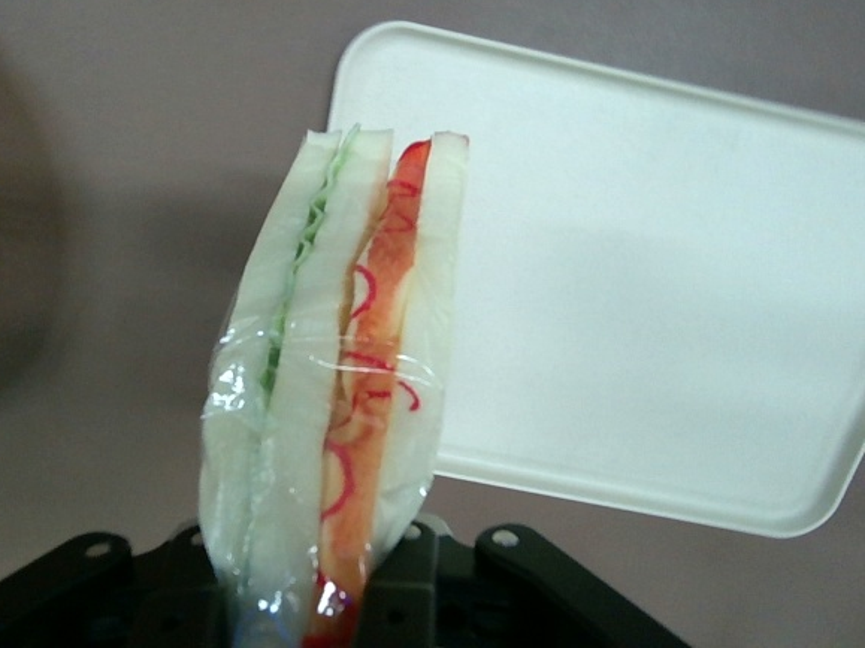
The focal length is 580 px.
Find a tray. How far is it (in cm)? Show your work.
Location: (626, 262)
Edges: (556, 495), (635, 76)
Size in the image = sqrt((635 - 556)**2 + (495 - 76)**2) = 426 px
Physical size ~ 27.2 cm
Depth = focal length * physical size / size in the image = 580 * 27.2 / 426 = 37.0 cm
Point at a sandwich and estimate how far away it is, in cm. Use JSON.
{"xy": [335, 381], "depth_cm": 10.9}
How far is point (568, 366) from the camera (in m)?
0.371
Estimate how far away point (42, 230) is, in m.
0.357
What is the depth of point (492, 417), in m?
0.382
